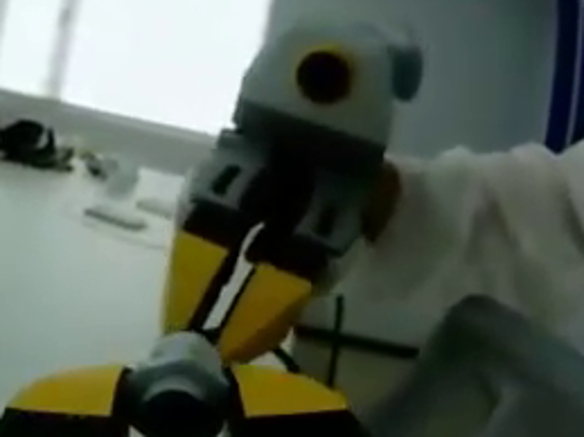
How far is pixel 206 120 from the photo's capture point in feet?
7.71

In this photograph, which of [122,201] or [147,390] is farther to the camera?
[122,201]

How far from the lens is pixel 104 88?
7.562ft

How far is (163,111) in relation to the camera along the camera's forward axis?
2336mm

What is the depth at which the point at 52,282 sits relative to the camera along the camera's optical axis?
0.65 meters

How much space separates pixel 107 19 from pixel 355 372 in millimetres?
2285

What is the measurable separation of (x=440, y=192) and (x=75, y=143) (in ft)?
5.29

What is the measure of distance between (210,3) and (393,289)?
225.5cm

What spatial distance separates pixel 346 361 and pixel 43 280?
2118 millimetres

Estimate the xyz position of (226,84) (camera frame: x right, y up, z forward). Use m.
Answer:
(-0.317, 0.670, 2.310)

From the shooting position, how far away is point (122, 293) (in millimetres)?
694

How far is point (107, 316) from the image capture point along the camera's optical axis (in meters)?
0.61

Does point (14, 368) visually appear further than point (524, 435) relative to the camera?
Yes

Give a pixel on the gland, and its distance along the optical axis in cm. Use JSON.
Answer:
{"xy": [183, 381], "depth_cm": 9.7}

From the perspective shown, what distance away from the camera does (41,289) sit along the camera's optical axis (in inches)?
24.10

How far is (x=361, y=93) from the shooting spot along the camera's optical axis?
0.733ft

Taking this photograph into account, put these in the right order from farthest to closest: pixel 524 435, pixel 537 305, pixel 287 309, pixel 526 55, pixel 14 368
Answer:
pixel 526 55
pixel 14 368
pixel 537 305
pixel 524 435
pixel 287 309

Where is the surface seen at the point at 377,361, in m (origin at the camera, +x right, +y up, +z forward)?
(0.508, -0.804, 2.597)
